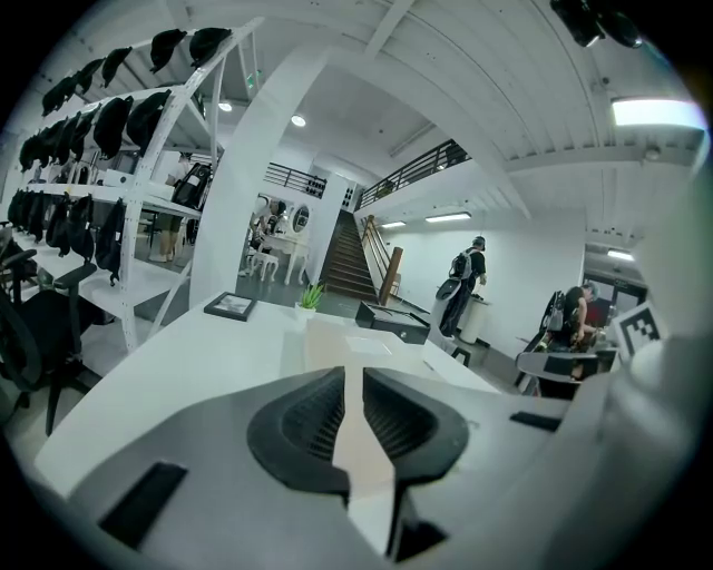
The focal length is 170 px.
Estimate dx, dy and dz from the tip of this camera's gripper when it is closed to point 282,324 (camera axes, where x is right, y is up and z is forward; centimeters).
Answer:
(-21.9, -5.6, 33.9)

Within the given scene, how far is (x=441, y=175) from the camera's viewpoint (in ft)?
8.973

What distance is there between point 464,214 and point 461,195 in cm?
38.1

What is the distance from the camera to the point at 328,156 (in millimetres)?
5291

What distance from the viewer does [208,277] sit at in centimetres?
83.0

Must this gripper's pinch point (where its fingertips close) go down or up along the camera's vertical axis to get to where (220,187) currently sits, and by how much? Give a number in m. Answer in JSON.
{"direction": "up", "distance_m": 0.614}

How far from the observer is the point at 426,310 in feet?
13.063

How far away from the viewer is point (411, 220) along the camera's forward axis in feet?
16.900

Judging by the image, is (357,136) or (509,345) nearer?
(509,345)

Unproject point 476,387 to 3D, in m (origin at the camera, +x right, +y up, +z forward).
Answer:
(0.330, -0.282, 0.366)

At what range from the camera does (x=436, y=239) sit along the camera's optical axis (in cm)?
414.0

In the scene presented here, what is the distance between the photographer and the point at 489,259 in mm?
2769

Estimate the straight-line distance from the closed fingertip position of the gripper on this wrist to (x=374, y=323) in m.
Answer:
0.420

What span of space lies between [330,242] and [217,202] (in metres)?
2.355

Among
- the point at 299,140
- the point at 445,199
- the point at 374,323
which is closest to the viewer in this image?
the point at 374,323

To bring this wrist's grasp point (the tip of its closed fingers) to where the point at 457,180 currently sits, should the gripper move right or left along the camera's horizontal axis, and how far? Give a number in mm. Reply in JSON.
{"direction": "right", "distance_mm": 1789}

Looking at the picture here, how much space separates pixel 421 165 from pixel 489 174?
2.706 meters

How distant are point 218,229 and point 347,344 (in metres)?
1.015

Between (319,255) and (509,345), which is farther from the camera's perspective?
(319,255)

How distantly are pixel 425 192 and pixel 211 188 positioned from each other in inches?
146.67

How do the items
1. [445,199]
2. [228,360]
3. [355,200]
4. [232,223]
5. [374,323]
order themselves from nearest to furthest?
[228,360], [374,323], [232,223], [445,199], [355,200]

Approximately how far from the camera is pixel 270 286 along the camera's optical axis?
2607 mm

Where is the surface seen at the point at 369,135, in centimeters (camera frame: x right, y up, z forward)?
(45.3, 542.9, 483.7)

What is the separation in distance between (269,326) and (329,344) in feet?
0.674

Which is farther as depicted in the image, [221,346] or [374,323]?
[374,323]

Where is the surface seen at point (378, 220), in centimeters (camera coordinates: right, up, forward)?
(76.4, 232.0, 572.1)

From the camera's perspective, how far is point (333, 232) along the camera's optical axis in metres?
3.028
